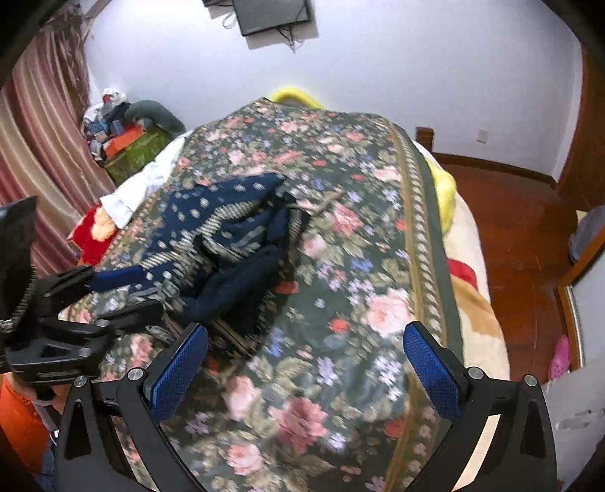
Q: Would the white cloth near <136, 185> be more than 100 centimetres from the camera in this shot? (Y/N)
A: N
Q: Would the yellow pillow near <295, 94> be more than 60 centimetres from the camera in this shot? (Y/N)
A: Y
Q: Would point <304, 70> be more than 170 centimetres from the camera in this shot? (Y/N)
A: N
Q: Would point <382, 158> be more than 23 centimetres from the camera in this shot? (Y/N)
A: Y
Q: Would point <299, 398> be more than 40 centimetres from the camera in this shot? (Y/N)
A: N
